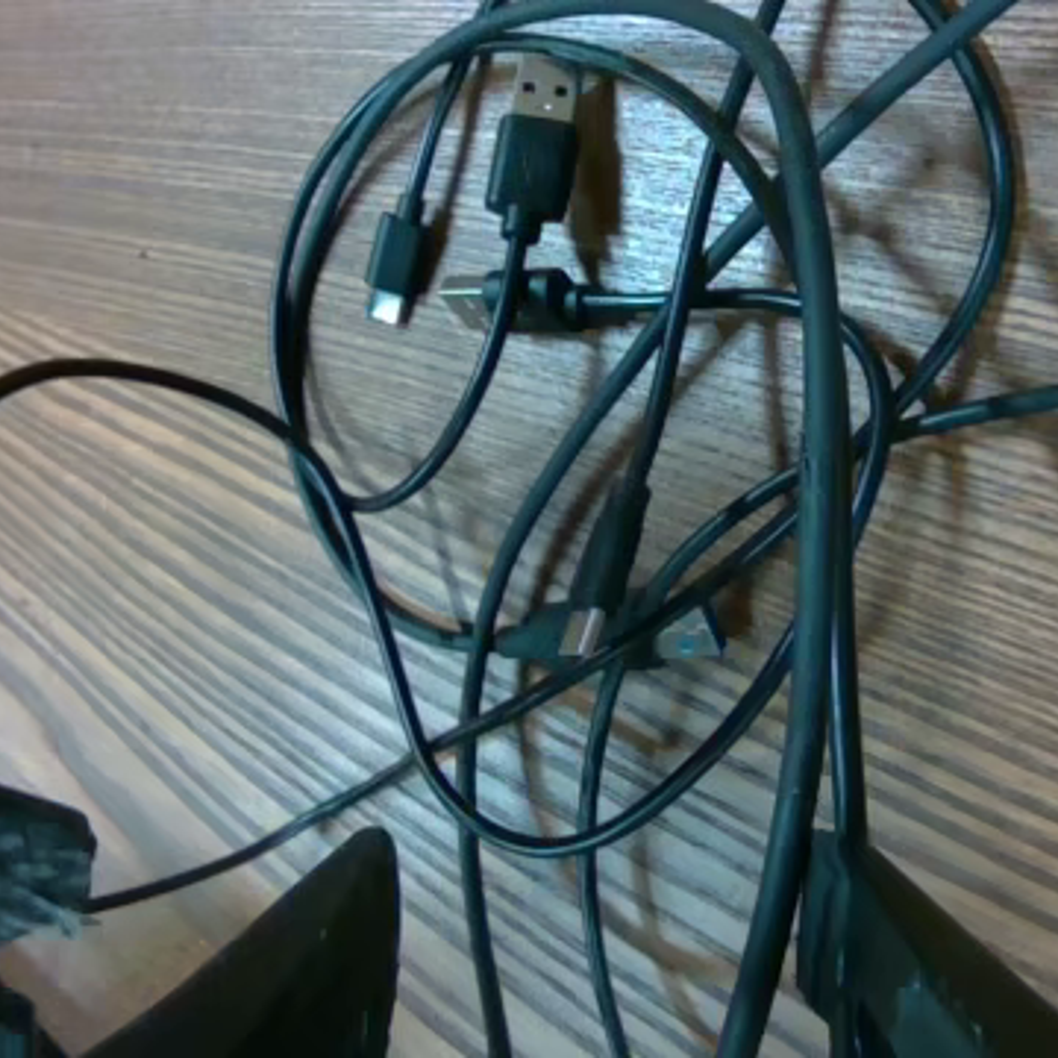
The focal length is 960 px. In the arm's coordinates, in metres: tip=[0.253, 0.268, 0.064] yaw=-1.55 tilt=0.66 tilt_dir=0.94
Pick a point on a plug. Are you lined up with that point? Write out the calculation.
Plug: at (536, 151)
Going straight down, the gripper lands at: (853, 718)
Error right in the picture ≈ -0.054 m
Error up in the picture ≈ 0.099 m
Picture right, in the arm's axes = (cos(yaw), sin(yaw)) = (cos(-1.55), sin(-1.55)) = (0.021, -1.000)
Picture up, in the arm's axes = (-sin(yaw), cos(yaw)) = (1.000, 0.021)
Move = error right · picture right + error up · picture up = -0.054 · (0.021, -1.000) + 0.099 · (1.000, 0.021) = (0.098, 0.056) m
Goal = tip + move = (0.253, 0.268) + (0.098, 0.056) = (0.351, 0.324) m
Distance to move = √(0.098² + 0.056²) = 0.113 m
Lined up (within 0.02 m)? 0.113 ≥ 0.02, so no
